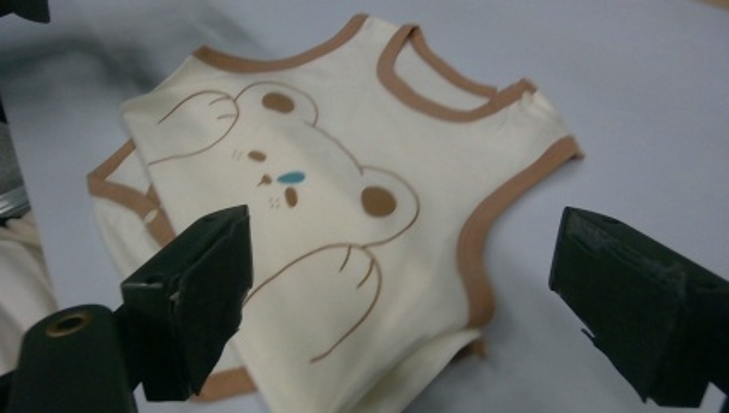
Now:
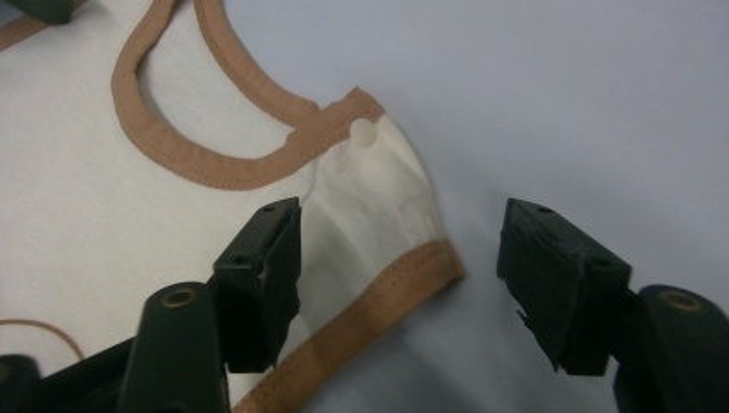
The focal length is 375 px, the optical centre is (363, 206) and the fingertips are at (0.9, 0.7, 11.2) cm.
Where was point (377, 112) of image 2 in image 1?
[534, 89]
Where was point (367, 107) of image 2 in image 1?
[530, 87]
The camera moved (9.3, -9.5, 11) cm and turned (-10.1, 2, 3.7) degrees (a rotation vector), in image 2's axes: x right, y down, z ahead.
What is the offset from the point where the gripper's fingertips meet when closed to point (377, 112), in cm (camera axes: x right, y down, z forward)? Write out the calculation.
Match in image 1: (534, 89)
Lens distortion: small
Corrected for the turn = (534, 89) rotated by (10.1, -2, -3.7) degrees = (520, 2)
Parallax in x = 520 - 377 = 143 px
Pixels from centre = 520 - 363 = 157 px
Depth = (focal length × move right - pixels from centre × move ahead) / parallax = (375 × 9.3 - 157 × 11) / 143 = (3487.5 - 1727) / 143 = 1760.5 / 143 = 12.3 cm
Right of the camera = (x - centre x) × depth / focal length = (377 - 363) × 12.3 / 375 = 0.5 cm
Down from the camera = (y - centre y) × depth / focal length = (112 - 206) × 12.3 / 375 = -3.1 cm
Offset = (right, down, depth) - fingertips = (0.5, -3.1, 12.3) - (0.9, 0.7, 11.2) = (-0.4, -3.8, 1.1) cm
Would closing now pinch that exact spot? no
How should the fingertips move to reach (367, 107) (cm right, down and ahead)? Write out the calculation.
Match in image 1: (530, 87)
Lens distortion: small
Corrected for the turn = (530, 87) rotated by (10.1, -2, -3.7) degrees = (516, 0)
Parallax in x = 516 - 367 = 149 px
Pixels from centre = 516 - 363 = 153 px
Depth = (focal length × move right - pixels from centre × move ahead) / parallax = (375 × 9.3 - 153 × 11) / 149 = (3487.5 - 1683) / 149 = 1804.5 / 149 = 12.1 cm
Right of the camera = (x - centre x) × depth / focal length = (367 - 363) × 12.1 / 375 = 0.1 cm
Down from the camera = (y - centre y) × depth / focal length = (107 - 206) × 12.1 / 375 = -3.2 cm
Offset = (right, down, depth) - fingertips = (0.1, -3.2, 12.1) - (0.9, 0.7, 11.2) = (-0.8, -3.9, 0.9) cm
Would closing now pinch that exact spot? no
